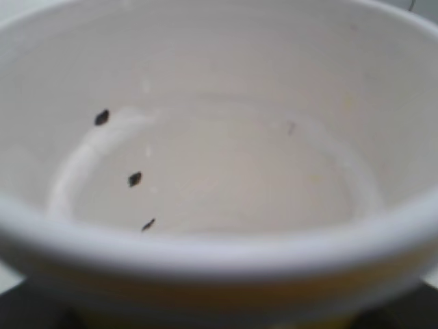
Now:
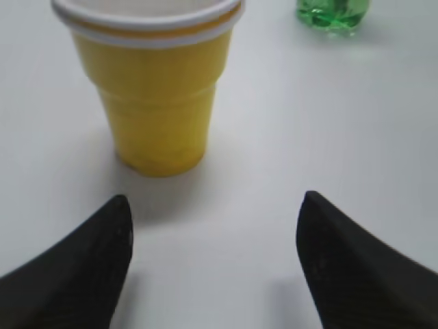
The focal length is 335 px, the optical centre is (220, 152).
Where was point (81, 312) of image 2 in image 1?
on the gripper
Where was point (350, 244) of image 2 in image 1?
on the gripper
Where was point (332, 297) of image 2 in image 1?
on the gripper
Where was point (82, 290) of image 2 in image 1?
on the gripper
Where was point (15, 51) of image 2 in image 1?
out of view
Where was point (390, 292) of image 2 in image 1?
on the gripper
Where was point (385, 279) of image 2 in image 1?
on the gripper
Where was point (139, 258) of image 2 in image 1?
out of view
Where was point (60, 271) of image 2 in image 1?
on the gripper
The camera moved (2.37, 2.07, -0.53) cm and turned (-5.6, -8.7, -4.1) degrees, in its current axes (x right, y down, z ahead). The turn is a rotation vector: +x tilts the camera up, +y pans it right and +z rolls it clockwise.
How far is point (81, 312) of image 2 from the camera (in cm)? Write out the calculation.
In image 1: it moves with the camera, so can't triangulate
Estimated depth: about 7.6 cm
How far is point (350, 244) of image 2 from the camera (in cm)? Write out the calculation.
In image 1: it moves with the camera, so can't triangulate
Estimated depth: about 8.6 cm
